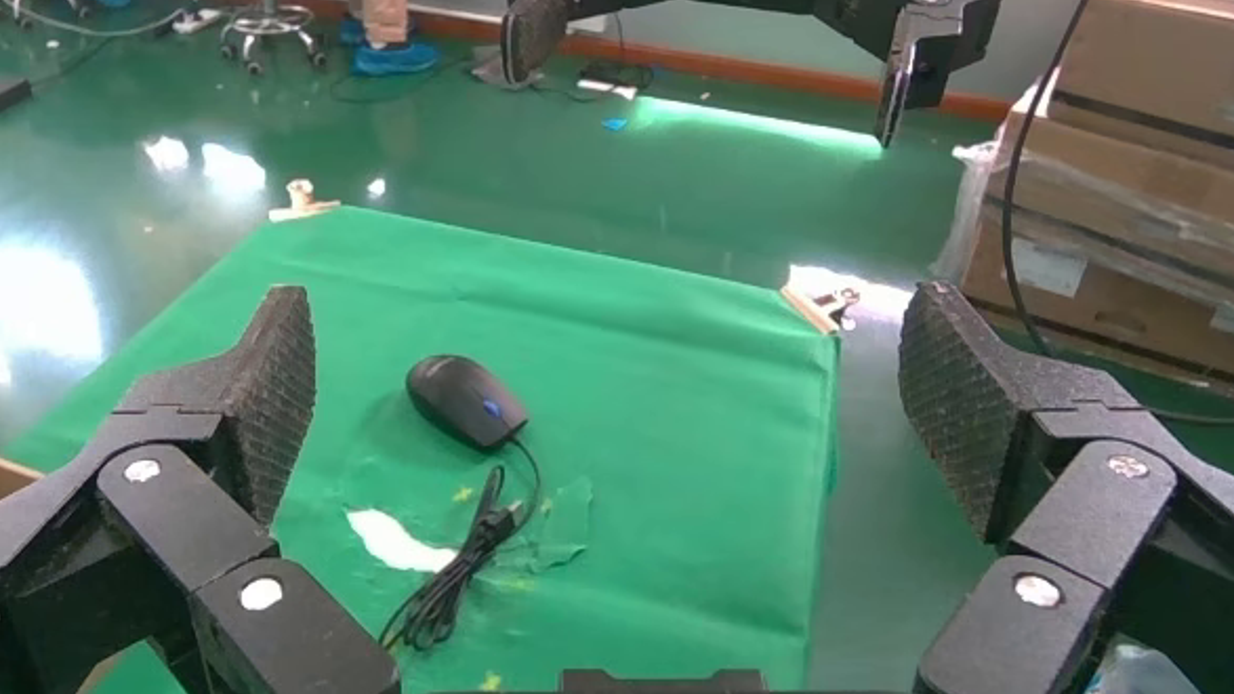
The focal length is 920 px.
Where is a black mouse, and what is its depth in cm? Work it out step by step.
Location: (461, 398)
Opposite edges: (422, 360), (503, 440)
Span in pixels = sqrt((503 - 422)^2 + (440 - 360)^2) = 114 px
Actual span: about 8.6 cm
Depth = focal length * actual span / span in pixels = 920 * 8.6 / 114 = 69.4 cm
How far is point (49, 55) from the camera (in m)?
3.52
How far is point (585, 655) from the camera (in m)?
0.56
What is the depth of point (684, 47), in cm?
336.6
